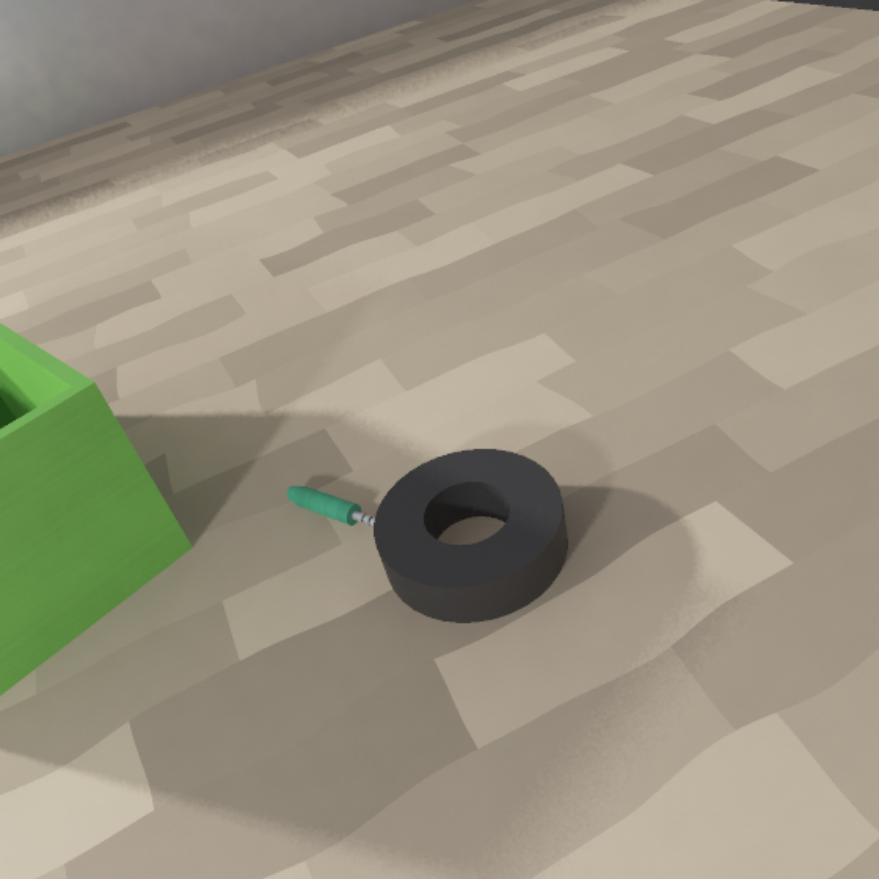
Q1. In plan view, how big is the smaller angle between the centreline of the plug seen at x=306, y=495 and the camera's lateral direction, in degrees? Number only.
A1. 33

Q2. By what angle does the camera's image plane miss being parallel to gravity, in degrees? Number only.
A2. 38

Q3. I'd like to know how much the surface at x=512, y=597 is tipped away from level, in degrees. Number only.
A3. 90

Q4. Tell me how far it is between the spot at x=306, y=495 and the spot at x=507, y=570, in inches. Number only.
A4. 4.1

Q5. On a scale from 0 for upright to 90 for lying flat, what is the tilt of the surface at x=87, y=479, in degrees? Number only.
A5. 0

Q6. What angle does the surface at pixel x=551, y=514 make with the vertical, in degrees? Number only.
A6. 89

